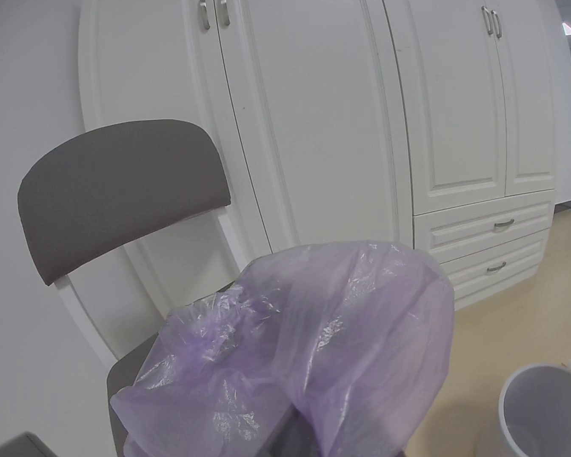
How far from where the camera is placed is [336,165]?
1.690ft

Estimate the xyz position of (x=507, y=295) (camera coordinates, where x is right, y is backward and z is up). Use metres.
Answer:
(0.949, -0.616, -0.256)

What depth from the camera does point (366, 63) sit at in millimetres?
445

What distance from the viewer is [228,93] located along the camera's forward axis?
1.535 ft

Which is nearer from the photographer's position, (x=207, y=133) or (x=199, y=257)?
(x=207, y=133)

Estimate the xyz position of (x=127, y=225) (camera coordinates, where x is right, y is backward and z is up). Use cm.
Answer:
(-26.6, -34.3, 1.4)

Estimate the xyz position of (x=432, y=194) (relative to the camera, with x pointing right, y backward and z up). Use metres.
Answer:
(0.404, -0.532, 0.110)

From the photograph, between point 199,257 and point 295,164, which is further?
point 199,257

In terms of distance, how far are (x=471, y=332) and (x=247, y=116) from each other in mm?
962

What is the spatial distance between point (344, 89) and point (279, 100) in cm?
14.8

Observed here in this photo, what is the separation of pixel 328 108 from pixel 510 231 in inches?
30.57

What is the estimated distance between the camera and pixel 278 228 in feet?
1.825

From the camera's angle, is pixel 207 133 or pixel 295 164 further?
pixel 295 164

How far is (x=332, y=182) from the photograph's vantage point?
1.729 feet

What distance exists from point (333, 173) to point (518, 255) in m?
0.857

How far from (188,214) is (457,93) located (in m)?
0.732

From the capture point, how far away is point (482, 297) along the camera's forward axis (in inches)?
25.65

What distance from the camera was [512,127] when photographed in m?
0.463

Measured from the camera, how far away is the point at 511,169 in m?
0.502

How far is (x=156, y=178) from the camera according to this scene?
380 millimetres

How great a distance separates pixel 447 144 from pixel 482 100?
0.673 ft
